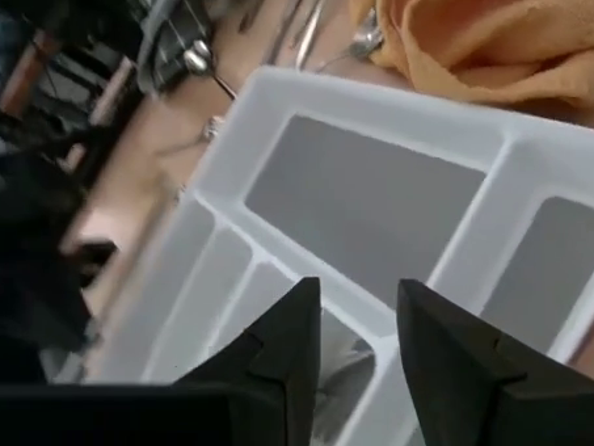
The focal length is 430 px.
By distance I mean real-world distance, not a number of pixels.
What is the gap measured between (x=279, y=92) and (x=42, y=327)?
26.1cm

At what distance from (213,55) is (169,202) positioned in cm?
20.0

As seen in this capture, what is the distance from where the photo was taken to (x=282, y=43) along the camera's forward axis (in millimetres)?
452

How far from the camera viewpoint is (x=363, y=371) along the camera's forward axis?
24.6 centimetres

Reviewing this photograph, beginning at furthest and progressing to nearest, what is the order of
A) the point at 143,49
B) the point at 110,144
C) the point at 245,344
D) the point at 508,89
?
the point at 110,144, the point at 143,49, the point at 508,89, the point at 245,344

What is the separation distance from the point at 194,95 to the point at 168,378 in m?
0.35

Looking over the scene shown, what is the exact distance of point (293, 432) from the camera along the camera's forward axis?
0.06 meters

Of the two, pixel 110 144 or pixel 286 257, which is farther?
pixel 110 144

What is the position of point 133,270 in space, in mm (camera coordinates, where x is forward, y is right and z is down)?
(504, -189, 56)

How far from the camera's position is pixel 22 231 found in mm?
334

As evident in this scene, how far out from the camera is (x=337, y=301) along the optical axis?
0.800 ft

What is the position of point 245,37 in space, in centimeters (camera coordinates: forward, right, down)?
(51.3, -6.0, -22.2)

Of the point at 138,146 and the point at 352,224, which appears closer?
the point at 352,224

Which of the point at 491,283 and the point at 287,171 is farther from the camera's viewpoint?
the point at 287,171

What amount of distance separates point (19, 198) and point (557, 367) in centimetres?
36.8

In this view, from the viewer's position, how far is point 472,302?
0.691ft

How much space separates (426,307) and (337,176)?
24.7cm

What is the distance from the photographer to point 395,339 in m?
0.21

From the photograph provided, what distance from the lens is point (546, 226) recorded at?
0.685 feet

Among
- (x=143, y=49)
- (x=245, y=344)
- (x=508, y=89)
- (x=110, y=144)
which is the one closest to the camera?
(x=245, y=344)

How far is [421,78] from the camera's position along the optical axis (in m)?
0.22

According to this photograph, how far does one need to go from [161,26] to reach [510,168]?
1.694 feet

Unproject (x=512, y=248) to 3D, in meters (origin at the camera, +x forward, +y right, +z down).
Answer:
(0.214, 0.111, 0.013)
